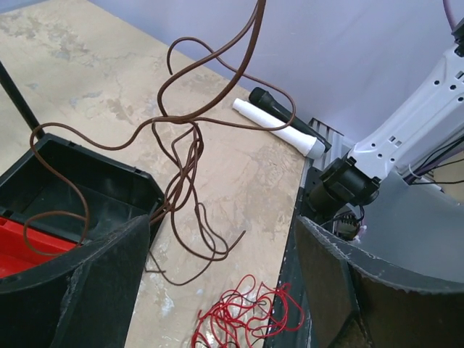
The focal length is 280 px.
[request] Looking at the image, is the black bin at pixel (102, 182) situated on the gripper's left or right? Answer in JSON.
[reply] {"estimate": "left"}
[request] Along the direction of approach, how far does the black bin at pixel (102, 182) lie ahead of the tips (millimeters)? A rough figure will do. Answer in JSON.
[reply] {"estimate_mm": 177}
